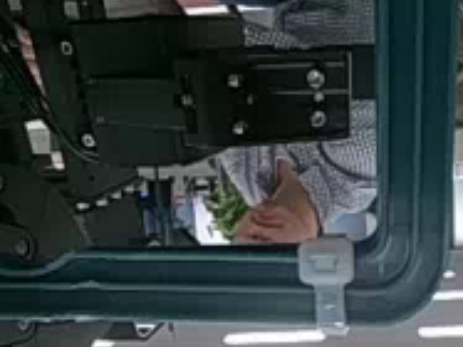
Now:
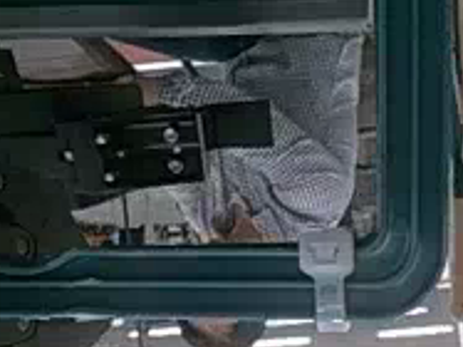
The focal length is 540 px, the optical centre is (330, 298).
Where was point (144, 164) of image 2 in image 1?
[277, 114]
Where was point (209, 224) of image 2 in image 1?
[252, 179]
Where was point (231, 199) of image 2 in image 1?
[277, 155]
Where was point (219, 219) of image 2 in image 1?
[264, 175]
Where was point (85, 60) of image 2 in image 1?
[139, 0]
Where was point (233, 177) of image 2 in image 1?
hidden
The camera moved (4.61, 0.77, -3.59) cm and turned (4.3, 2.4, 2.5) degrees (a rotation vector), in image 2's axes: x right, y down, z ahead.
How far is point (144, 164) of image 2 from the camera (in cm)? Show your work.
In image 1: (277, 114)
Lens distortion: small
Without the rotation = (277, 114) rotated by (-4.3, -2.4, -2.5) degrees = (248, 160)
Disparity in x = 248 - 144 = 104 px
Pixels from centre = 248 - 330 = -82 px
Depth = (focal length * move right - pixels from centre * move ahead) / disparity = (540 * 4.61 - (-82) * (-3.59)) / 104 = (2489.4 - 294.38) / 104 = 2195.02 / 104 = 21.1 cm
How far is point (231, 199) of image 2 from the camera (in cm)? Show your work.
In image 1: (277, 155)
Lens distortion: small
Without the rotation = (277, 155) rotated by (-4.3, -2.4, -2.5) degrees = (250, 200)
Disparity in x = 250 - 231 = 19 px
Pixels from centre = 250 - 330 = -80 px
Depth = (focal length * move right - pixels from centre * move ahead) / disparity = (540 * 4.61 - (-80) * (-3.59)) / 19 = (2489.4 - 287.2) / 19 = 2202.2 / 19 = 115.9 cm
